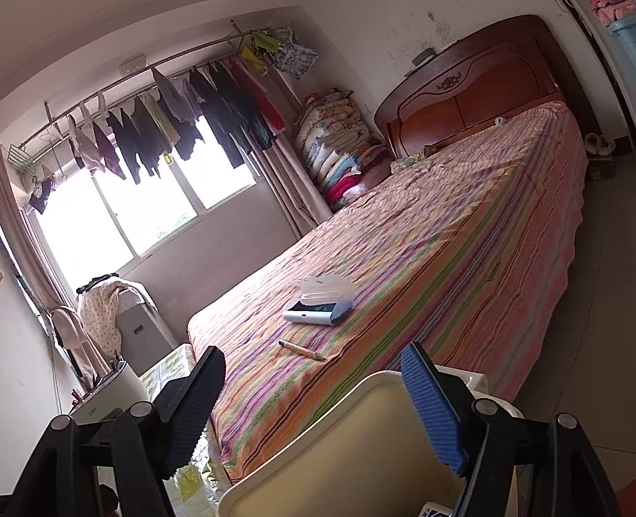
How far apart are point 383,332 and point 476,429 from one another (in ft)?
1.08

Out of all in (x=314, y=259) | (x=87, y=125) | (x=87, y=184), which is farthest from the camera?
(x=87, y=184)

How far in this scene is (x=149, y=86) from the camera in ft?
6.71

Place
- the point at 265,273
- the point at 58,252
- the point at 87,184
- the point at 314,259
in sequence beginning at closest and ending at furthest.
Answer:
the point at 314,259 → the point at 265,273 → the point at 58,252 → the point at 87,184

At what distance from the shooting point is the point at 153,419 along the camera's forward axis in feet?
0.21

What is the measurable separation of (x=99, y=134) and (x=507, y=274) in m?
2.63

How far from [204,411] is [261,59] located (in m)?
3.08

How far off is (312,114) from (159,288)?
211.9 cm

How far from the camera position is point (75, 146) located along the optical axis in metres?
1.67

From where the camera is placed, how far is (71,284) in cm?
210.7

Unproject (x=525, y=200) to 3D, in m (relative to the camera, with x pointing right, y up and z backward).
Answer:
(0.493, 0.141, -0.595)

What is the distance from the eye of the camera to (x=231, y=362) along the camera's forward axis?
552 mm

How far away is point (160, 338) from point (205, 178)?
5.503 feet

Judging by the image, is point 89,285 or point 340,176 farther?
point 340,176

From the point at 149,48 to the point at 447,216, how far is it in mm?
2725

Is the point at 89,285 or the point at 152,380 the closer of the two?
the point at 152,380

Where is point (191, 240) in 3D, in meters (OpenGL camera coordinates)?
(-1.189, 0.172, -2.697)

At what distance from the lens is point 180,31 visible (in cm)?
191.5

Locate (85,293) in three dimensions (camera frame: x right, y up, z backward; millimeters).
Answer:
(-1715, -246, -1765)

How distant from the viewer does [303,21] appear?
2.31 m

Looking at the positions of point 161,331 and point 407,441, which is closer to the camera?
point 407,441

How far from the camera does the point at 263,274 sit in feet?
4.37

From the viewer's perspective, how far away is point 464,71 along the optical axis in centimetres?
159.1
